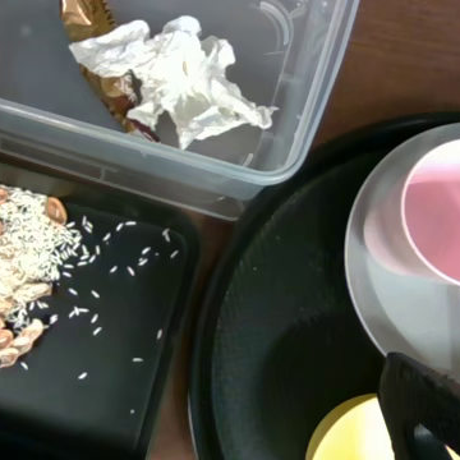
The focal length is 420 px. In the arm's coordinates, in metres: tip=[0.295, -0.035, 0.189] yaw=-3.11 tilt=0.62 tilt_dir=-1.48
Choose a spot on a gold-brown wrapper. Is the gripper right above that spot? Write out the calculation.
Gold-brown wrapper: at (88, 21)
Going straight down, the gripper lands at: (192, 327)
Offset right in the picture ≈ -0.078 m
Offset up in the picture ≈ 0.219 m
Picture right, in the arm's axes = (cos(yaw), sin(yaw)) = (cos(-3.11), sin(-3.11)) = (-1.000, -0.032)
Picture up, in the arm's axes = (-sin(yaw), cos(yaw)) = (0.032, -1.000)
Move = offset right × picture right + offset up × picture up = -0.078 × (-1.000, -0.032) + 0.219 × (0.032, -1.000) = (0.085, -0.217) m
Target = tip + move = (0.295, -0.035) + (0.085, -0.217) = (0.380, -0.252) m
Length of the move = √(0.085² + (-0.217)²) = 0.233 m
Lined up (within 0.02 m)? 0.233 ≥ 0.02, so no
